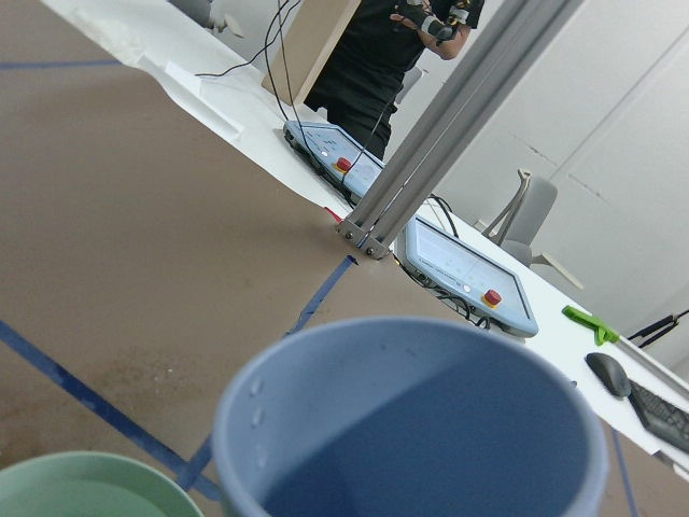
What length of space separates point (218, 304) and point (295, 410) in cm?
29.3

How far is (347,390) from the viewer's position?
151 millimetres

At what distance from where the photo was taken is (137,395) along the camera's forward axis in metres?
0.317

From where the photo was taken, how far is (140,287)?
1.271 feet

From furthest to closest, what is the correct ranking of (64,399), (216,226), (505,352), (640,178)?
(640,178), (216,226), (64,399), (505,352)

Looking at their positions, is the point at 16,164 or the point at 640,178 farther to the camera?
the point at 640,178

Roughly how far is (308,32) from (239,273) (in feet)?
2.909

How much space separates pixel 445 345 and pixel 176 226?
1.226 ft

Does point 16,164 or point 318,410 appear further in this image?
point 16,164

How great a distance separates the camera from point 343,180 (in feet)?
3.210

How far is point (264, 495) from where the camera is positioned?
13.4 cm

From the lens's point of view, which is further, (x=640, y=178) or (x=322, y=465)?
(x=640, y=178)

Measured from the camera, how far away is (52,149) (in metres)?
0.454

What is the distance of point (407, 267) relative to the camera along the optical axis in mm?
891

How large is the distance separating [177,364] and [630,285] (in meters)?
2.620

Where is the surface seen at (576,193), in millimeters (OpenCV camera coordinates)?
(1105, -304, 2384)

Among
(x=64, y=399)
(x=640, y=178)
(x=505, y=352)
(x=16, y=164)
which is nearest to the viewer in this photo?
(x=505, y=352)

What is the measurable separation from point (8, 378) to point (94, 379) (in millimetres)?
45

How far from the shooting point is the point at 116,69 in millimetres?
643

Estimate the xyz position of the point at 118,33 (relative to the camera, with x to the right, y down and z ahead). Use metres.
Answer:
(-0.414, -0.406, 0.905)

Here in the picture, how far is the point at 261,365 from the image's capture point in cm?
13.0

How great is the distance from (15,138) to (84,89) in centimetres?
15.0

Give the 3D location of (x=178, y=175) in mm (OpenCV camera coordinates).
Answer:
(-180, -88, 536)
